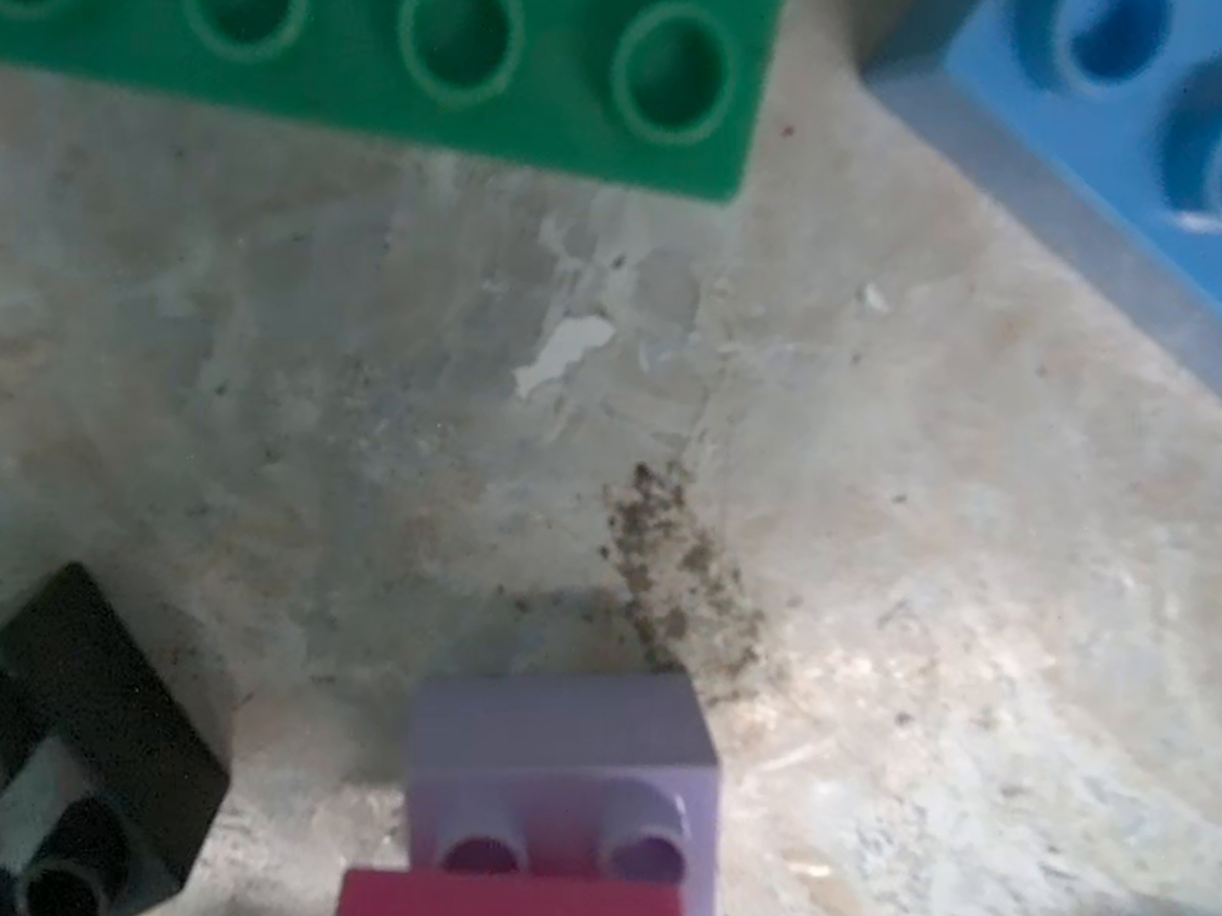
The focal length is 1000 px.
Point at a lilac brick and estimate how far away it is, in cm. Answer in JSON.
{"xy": [562, 771], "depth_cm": 10.3}
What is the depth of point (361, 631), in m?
0.115
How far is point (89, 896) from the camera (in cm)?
10.3
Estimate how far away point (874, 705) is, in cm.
11.5
